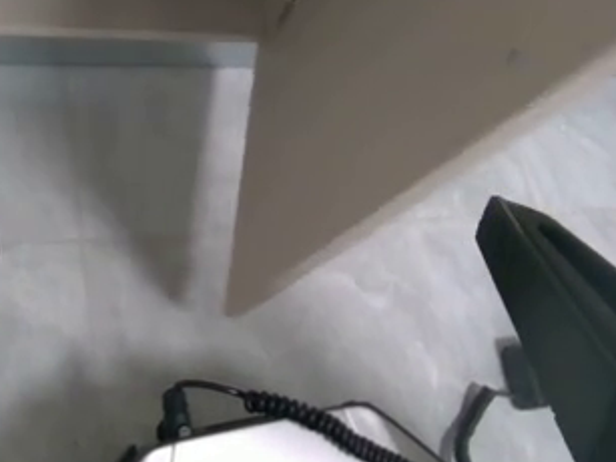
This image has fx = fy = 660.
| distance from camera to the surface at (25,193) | 82.4 centimetres. |
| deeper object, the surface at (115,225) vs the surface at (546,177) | The surface at (546,177). |
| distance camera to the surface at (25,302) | 77.9 centimetres. |
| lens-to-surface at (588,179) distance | 131.1 centimetres. |
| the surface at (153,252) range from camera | 87.8 centimetres. |
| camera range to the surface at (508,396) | 104.3 centimetres. |
